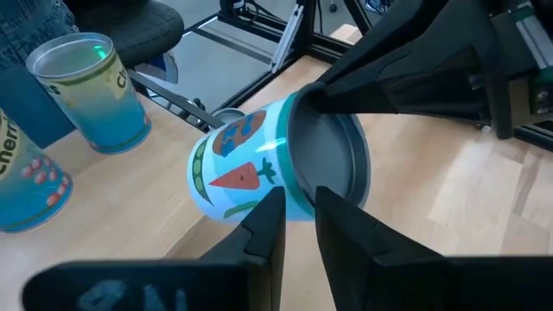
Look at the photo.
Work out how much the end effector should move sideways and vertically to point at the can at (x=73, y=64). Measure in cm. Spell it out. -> left by nineteen centimetres, up by four centimetres
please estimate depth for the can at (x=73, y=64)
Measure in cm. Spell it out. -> twenty-four centimetres
